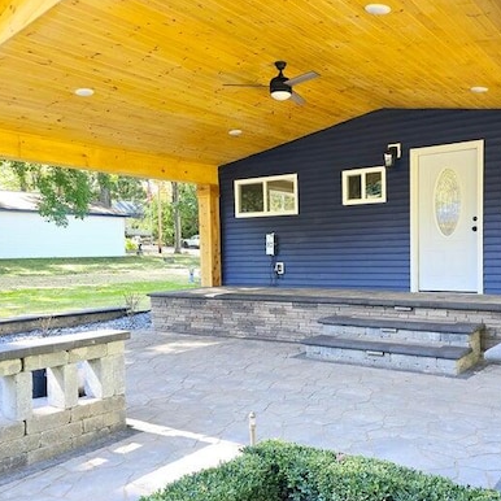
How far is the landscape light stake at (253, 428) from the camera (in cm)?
311.3
